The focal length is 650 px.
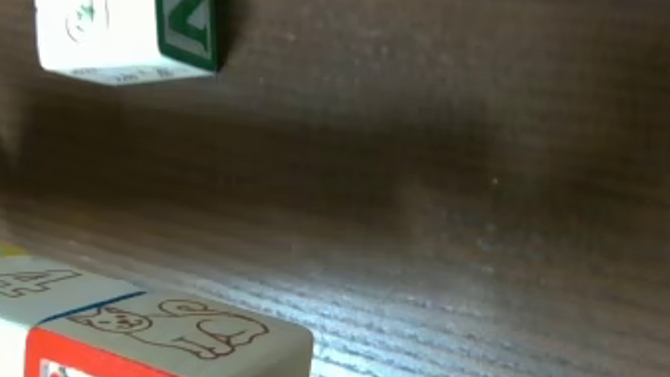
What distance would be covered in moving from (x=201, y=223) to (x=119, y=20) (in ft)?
0.176

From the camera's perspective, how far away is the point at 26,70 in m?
0.174

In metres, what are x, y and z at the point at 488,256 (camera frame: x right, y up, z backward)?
(0.034, -0.015, -0.144)

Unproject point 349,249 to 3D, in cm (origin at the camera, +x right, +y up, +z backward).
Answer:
(0.3, -1.4, -15.2)

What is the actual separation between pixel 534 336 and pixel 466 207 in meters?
0.032

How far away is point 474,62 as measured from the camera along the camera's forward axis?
144 millimetres

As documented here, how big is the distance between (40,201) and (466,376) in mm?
122

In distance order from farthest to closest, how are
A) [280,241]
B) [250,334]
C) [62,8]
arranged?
[280,241] > [62,8] > [250,334]

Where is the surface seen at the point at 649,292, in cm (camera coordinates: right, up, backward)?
(6.5, -2.2, -13.7)

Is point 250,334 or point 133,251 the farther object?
point 133,251

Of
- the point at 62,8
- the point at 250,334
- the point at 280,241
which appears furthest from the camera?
the point at 280,241

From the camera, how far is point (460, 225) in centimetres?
14.6

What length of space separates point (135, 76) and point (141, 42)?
2.6 centimetres

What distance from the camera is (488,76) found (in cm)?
14.4

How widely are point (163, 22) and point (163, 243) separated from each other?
5.8 centimetres

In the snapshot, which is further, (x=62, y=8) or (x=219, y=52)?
(x=219, y=52)

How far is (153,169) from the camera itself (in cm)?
16.5

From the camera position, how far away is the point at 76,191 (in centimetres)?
17.1

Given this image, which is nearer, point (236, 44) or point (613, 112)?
point (613, 112)

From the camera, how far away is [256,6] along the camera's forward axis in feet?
0.514

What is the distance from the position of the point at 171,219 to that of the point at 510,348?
0.088 meters

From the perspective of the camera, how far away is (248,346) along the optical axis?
3.60 inches

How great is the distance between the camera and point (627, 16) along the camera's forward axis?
13.7cm
